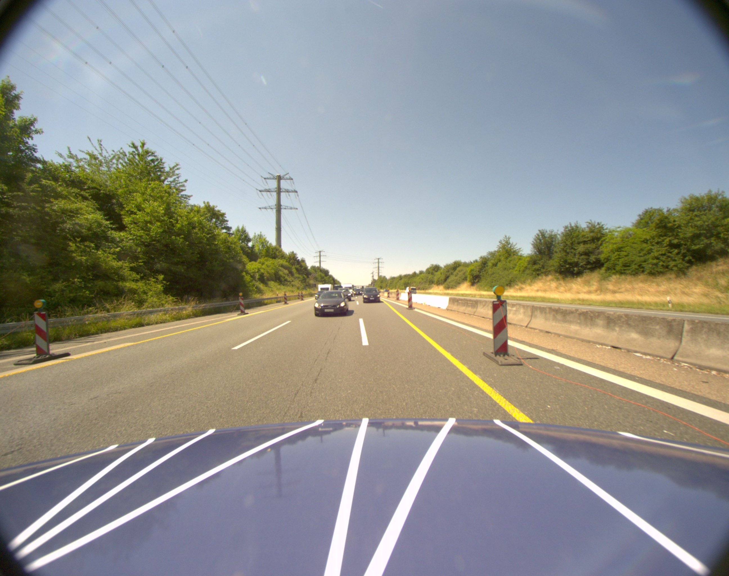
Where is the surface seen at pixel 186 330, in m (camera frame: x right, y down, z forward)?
(-8.22, 1.79, 11.70)

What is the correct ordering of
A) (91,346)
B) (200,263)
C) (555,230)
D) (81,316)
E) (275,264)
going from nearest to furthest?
(91,346) → (81,316) → (200,263) → (555,230) → (275,264)

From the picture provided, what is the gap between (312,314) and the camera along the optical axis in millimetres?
16677

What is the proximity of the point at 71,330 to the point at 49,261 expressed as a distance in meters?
4.89

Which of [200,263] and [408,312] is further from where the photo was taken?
[200,263]

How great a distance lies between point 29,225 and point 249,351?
14.0m

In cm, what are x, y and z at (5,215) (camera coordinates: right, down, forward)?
(-1525, -317, 1082)

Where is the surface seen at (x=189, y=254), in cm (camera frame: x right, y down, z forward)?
(-1329, -278, 1930)

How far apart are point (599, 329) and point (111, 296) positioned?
20608 millimetres

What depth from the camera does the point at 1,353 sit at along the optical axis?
25.2 feet

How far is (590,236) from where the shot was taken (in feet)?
109

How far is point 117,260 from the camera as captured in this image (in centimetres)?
1658

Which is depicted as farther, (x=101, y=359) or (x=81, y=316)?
(x=81, y=316)

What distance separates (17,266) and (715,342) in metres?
22.5

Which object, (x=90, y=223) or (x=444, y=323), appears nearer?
(x=444, y=323)

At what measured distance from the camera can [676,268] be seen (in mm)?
23460

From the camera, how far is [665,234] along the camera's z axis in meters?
25.3

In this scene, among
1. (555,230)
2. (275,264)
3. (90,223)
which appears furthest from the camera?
(275,264)

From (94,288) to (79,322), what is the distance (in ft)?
13.0

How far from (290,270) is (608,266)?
204 feet

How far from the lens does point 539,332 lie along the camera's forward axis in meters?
8.13

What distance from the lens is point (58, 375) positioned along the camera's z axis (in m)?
5.51

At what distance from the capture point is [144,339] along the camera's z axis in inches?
378
